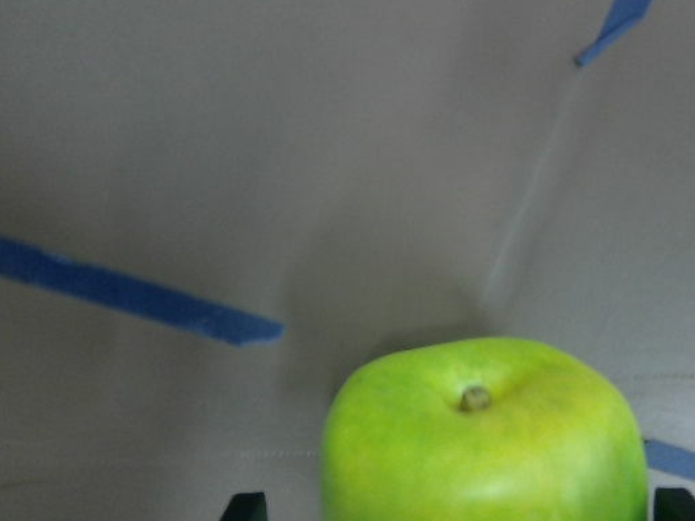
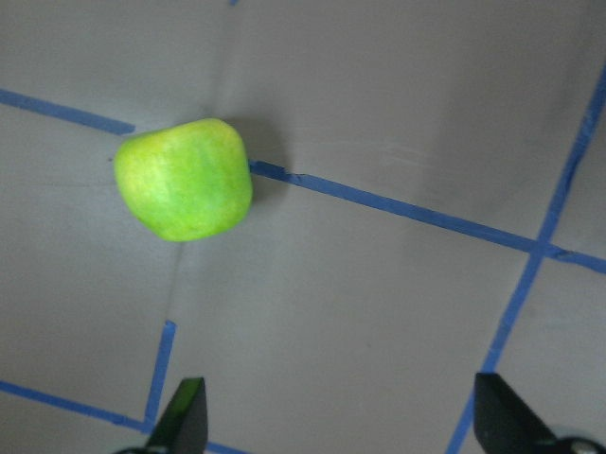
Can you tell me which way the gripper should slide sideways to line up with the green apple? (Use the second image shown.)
Left
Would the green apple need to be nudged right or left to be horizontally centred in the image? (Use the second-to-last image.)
Left
